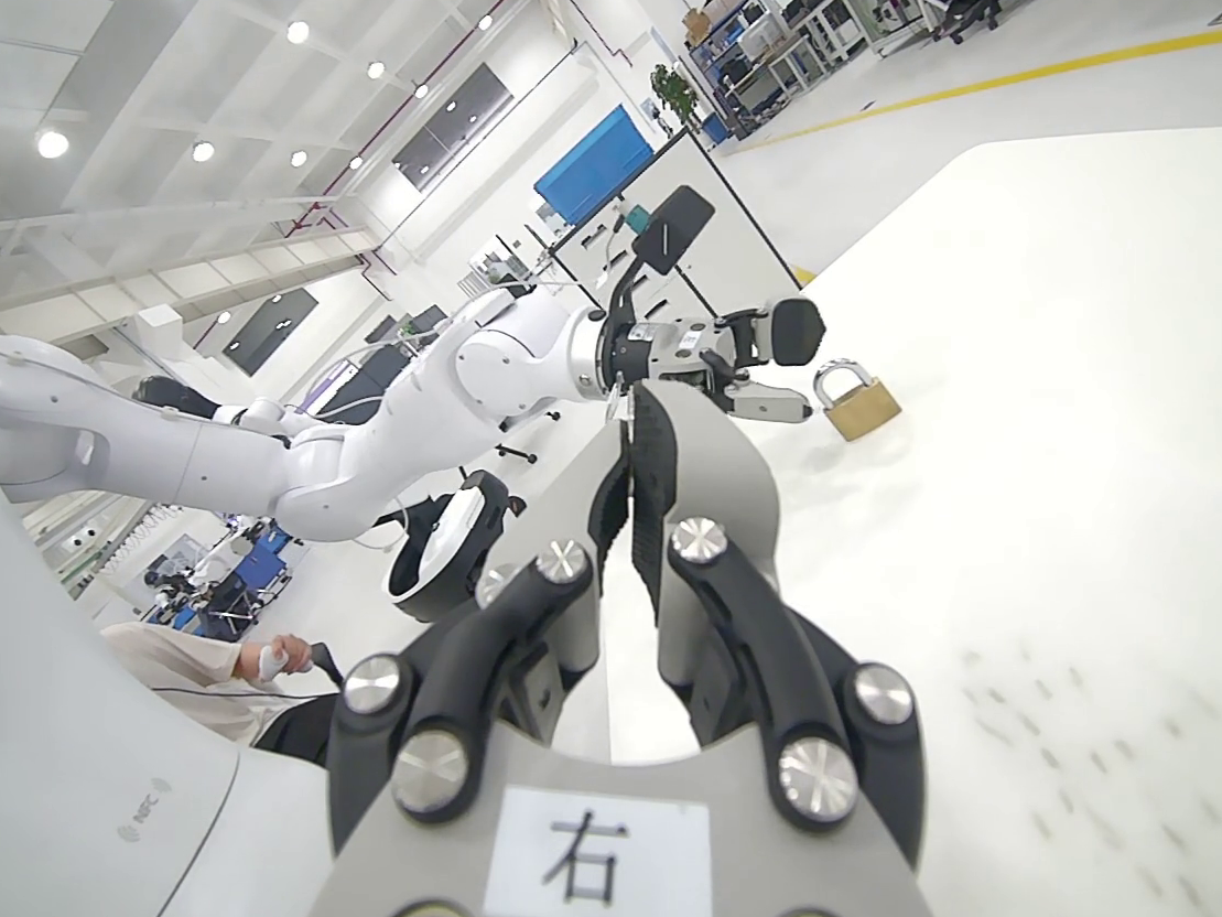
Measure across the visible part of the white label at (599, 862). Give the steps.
Real span: about 2.2 cm
Edges: (494, 852), (711, 873)
Apparent span = sqrt((711 - 494)^2 + (873 - 852)^2) = 218 px
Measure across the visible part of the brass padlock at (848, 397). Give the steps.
Real span: about 4.3 cm
Edges: (826, 414), (876, 378)
Apparent span = sqrt((876 - 826)^2 + (414 - 378)^2) = 62 px
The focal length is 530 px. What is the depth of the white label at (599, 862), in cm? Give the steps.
Distance = focal length * real span / apparent span = 530 * 2.2 / 218 = 5.3 cm
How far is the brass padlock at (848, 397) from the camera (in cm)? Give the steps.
Distance = focal length * real span / apparent span = 530 * 4.3 / 62 = 36.8 cm
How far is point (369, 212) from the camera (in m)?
5.90
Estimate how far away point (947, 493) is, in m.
0.30
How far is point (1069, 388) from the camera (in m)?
0.29
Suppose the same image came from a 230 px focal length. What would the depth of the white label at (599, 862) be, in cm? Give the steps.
Distance = focal length * real span / apparent span = 230 * 2.2 / 218 = 2.3 cm
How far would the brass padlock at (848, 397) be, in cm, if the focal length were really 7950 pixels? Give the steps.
Distance = focal length * real span / apparent span = 7950 * 4.3 / 62 = 551.4 cm
